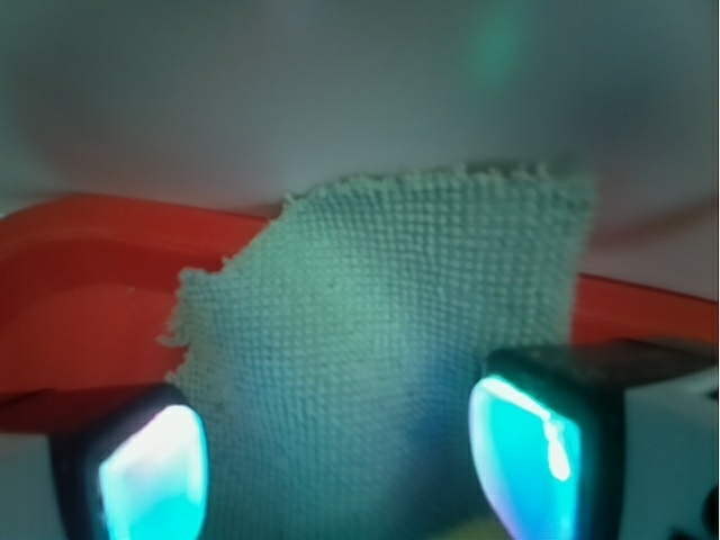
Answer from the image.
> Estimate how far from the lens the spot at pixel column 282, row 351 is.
Estimated at 9.1 centimetres.
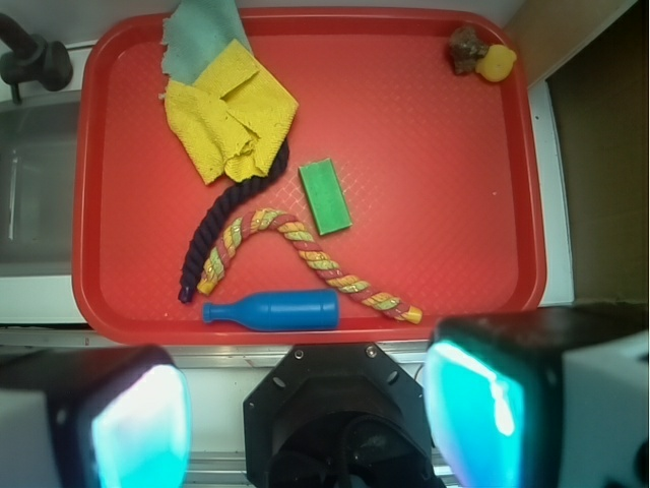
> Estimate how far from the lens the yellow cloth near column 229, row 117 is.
Estimated at 27.9 centimetres.
